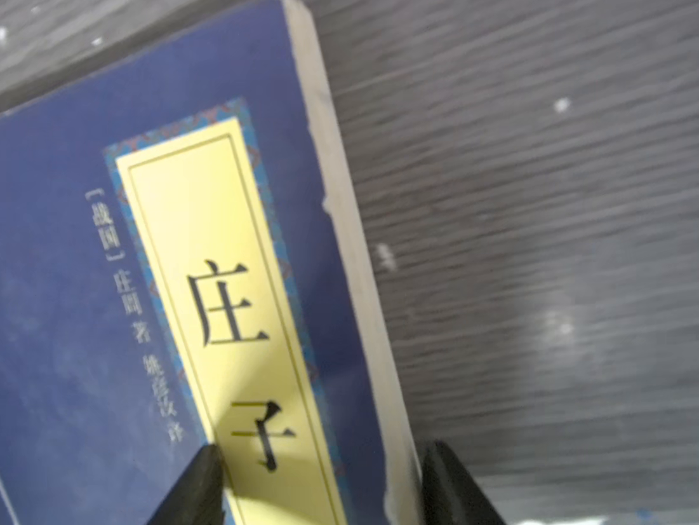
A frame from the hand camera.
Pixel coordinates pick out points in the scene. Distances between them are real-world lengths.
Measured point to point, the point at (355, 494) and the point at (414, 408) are 0.024 meters apart.
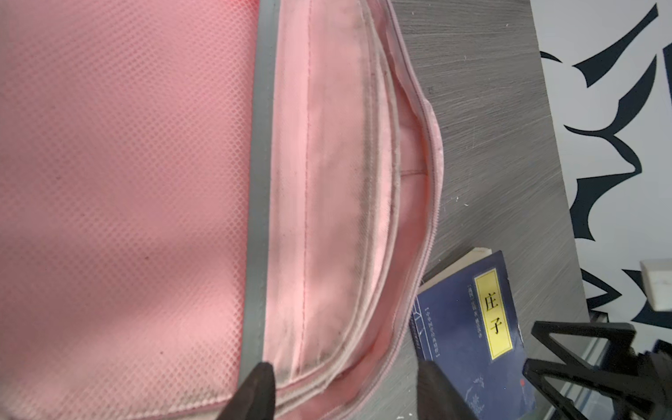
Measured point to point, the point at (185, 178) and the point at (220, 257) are 0.034 meters apart.
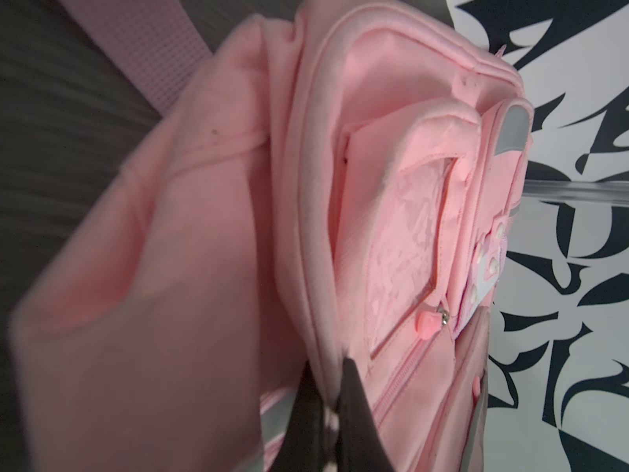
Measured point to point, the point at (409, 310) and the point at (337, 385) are 0.090 meters apart.
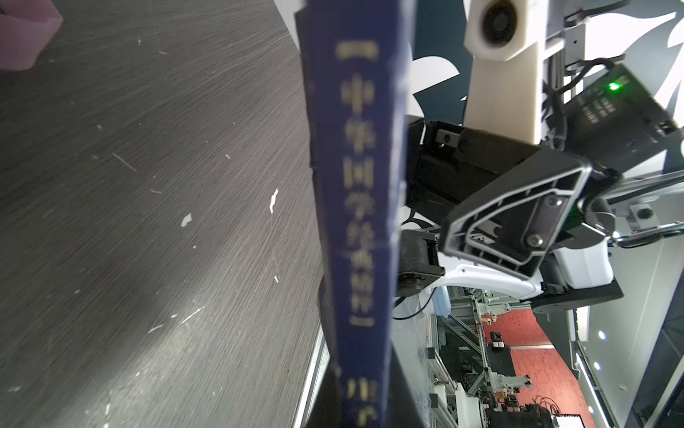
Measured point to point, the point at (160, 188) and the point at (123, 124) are 0.049 meters apart.
